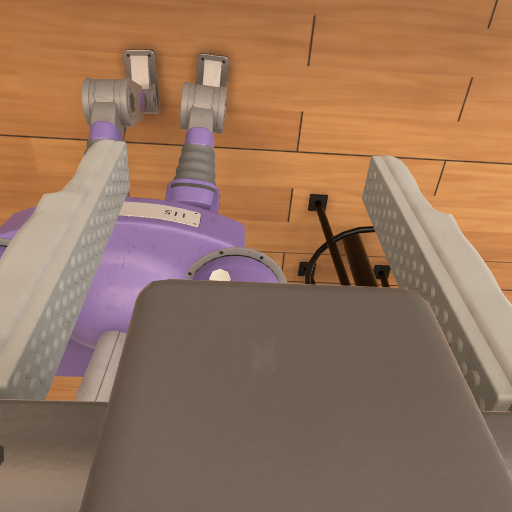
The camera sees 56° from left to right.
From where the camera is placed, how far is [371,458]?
0.035 m

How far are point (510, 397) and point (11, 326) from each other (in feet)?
0.289

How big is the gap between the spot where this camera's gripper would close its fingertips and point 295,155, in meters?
1.406

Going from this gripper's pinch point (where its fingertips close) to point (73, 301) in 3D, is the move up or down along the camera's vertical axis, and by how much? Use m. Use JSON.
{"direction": "down", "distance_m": 0.039}

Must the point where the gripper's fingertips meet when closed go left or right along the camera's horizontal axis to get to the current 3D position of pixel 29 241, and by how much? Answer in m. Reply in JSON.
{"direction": "left", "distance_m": 0.048}

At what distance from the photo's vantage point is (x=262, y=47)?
53.02 inches

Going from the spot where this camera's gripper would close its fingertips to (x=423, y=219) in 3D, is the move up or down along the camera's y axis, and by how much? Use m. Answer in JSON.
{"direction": "down", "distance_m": 0.019}

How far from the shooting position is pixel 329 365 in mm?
42

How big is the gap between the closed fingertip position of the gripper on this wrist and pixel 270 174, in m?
1.427

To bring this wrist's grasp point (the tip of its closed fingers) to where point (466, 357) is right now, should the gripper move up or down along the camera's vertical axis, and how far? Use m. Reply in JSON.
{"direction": "down", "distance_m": 0.049}

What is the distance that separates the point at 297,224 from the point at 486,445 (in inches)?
65.30

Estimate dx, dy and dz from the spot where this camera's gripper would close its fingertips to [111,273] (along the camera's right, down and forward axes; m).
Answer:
(-0.210, 0.055, 0.548)

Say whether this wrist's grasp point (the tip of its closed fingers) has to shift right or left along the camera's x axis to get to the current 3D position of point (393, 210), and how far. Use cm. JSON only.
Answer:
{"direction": "right", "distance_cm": 4.2}

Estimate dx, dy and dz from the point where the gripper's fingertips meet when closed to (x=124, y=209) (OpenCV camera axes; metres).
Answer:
(-0.196, -0.041, 0.567)

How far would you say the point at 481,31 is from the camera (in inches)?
52.64

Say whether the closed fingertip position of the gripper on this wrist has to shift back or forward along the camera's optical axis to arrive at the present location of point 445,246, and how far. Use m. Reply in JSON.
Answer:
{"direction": "back", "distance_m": 0.048}

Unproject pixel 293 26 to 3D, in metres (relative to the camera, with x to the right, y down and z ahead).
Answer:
(0.102, -0.623, 1.318)

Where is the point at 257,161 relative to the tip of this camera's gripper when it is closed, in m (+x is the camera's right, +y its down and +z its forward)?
(0.007, -0.272, 1.379)

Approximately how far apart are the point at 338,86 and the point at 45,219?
1.416 meters

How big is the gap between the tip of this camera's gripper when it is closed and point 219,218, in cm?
62.4
